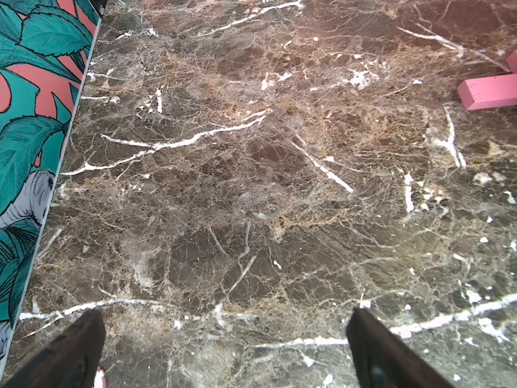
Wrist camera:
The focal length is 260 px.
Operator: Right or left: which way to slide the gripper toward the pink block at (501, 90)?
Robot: Right.
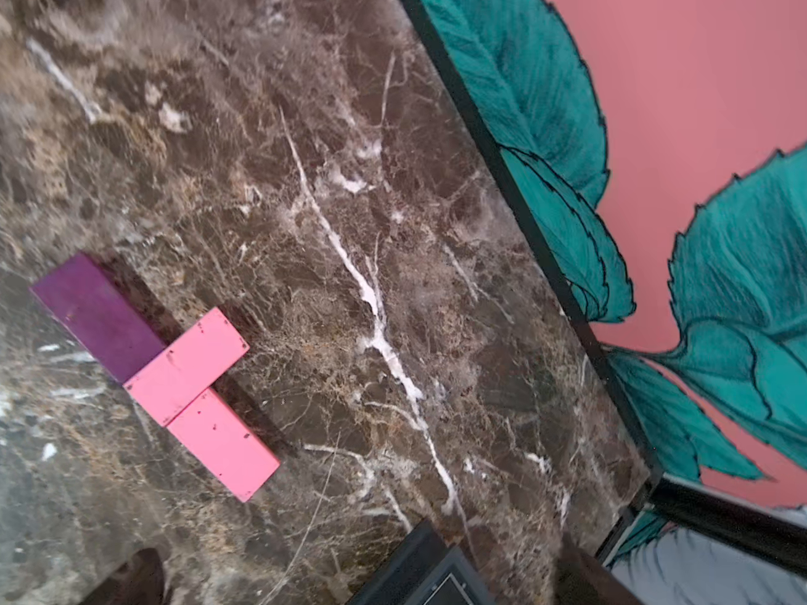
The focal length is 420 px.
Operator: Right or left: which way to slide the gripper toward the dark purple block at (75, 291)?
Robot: Left.
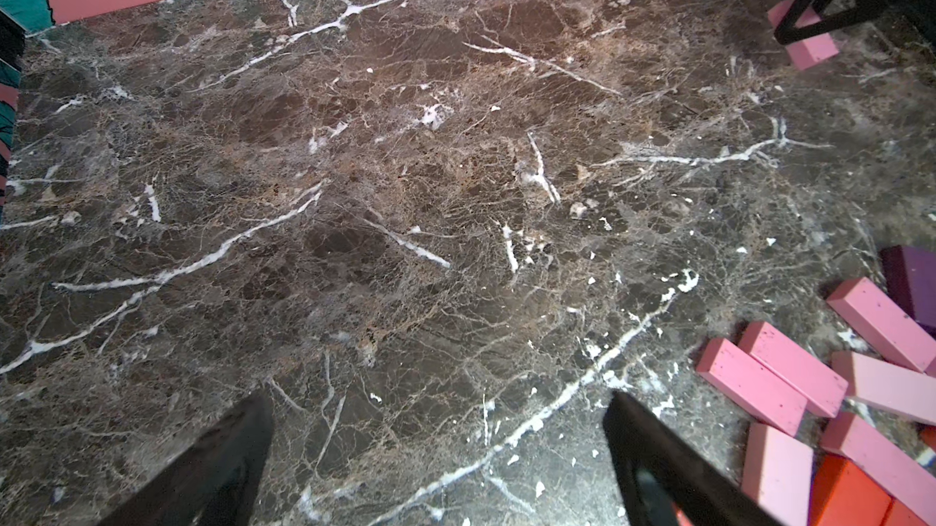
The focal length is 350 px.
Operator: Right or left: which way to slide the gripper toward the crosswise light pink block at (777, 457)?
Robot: Right.
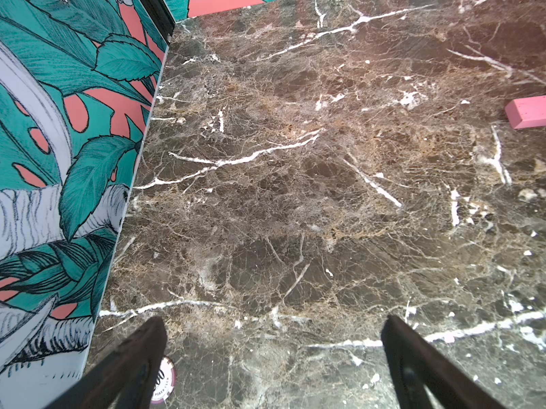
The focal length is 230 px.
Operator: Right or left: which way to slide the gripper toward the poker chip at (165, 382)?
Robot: Left.
